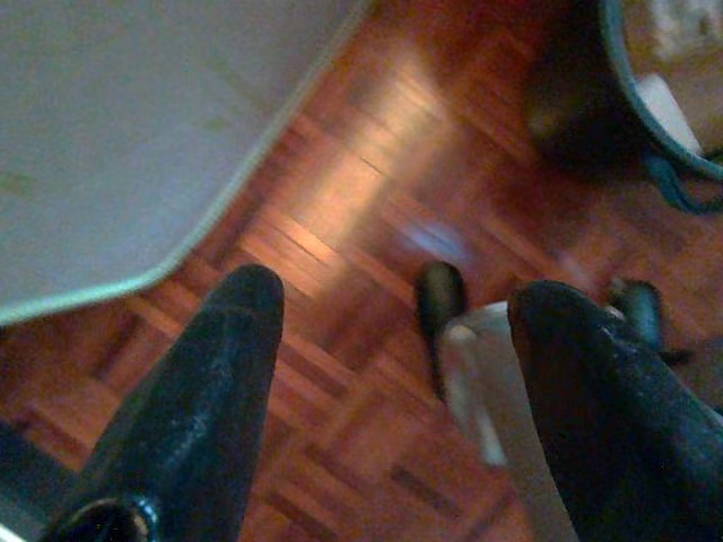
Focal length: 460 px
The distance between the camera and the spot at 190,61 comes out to 342 mm.
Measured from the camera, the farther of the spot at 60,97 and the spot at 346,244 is the spot at 346,244.
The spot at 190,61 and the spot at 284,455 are 550 mm apart.
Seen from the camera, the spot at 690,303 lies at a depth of 631 mm.
